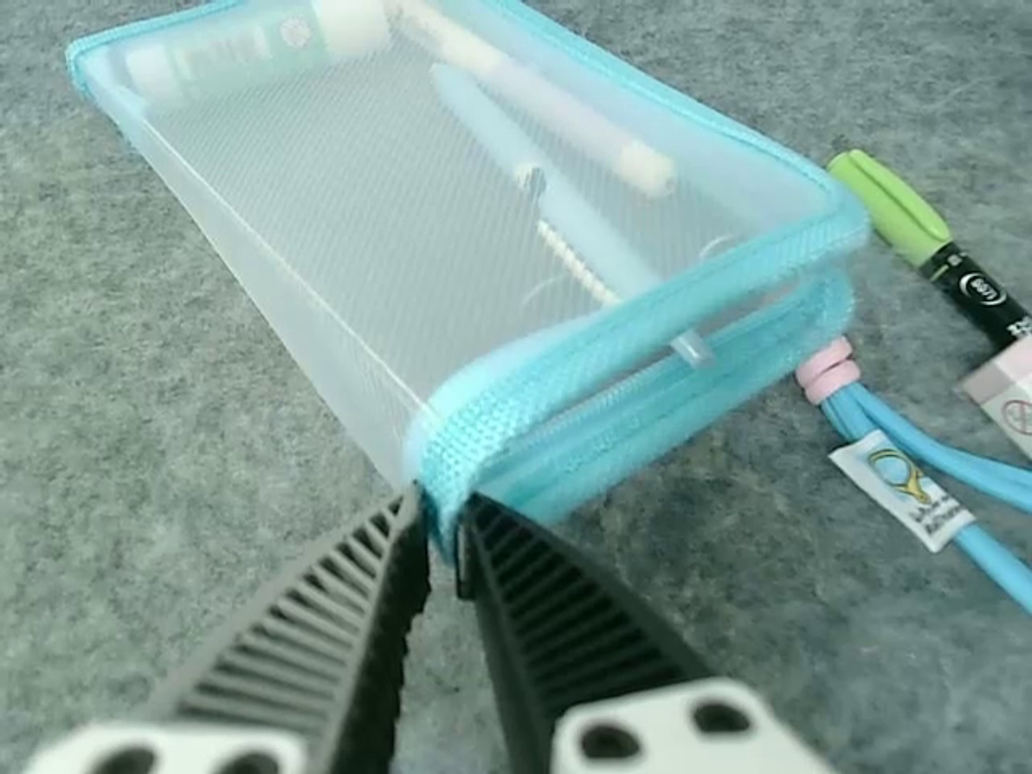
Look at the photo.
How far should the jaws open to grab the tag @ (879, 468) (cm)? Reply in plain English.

The span of the tag @ (879, 468) from edge to edge is 1.2 cm.

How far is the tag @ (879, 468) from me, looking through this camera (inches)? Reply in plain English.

In this image, the depth of the tag @ (879, 468) is roughly 6.6 in.

